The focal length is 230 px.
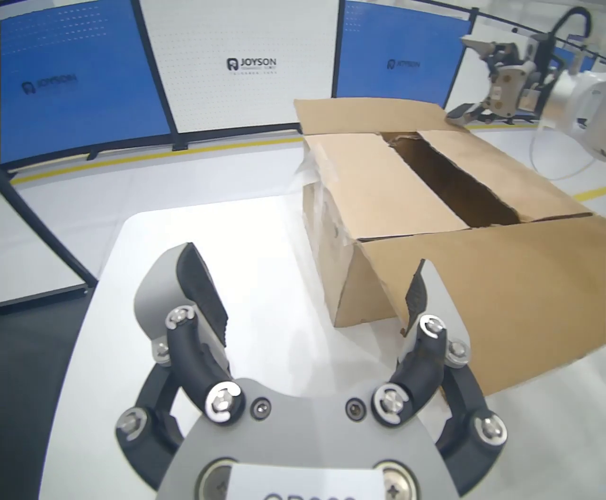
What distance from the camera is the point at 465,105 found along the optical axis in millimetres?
385

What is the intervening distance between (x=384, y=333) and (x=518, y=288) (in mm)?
170

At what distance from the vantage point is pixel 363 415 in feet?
0.188

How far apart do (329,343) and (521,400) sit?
0.239 metres

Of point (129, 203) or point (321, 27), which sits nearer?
point (129, 203)

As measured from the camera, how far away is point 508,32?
6.859ft

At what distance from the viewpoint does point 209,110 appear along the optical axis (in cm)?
187.1

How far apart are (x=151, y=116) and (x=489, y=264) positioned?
2351mm

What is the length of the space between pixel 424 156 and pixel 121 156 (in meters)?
2.409

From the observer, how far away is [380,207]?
0.712 ft

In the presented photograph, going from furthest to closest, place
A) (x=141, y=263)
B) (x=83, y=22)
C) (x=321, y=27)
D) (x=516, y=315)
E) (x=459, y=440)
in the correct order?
(x=321, y=27)
(x=83, y=22)
(x=141, y=263)
(x=516, y=315)
(x=459, y=440)

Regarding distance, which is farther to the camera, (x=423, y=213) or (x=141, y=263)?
(x=141, y=263)

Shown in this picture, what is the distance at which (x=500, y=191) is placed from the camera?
251 millimetres

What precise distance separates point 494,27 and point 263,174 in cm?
288.1

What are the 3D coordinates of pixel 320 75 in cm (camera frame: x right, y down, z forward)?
(10.9, -157.1, 198.2)

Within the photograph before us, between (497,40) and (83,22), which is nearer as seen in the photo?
(83,22)

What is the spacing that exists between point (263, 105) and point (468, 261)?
7.568ft

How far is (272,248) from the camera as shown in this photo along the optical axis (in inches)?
15.63

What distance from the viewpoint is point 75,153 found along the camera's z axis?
1.703m

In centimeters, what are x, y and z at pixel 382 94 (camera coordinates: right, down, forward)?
(76.3, -160.0, 226.9)

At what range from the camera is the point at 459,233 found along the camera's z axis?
192mm

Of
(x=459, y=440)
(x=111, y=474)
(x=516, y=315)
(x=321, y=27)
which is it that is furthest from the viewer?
(x=321, y=27)

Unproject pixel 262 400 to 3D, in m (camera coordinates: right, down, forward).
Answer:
(-0.012, 0.040, 0.059)
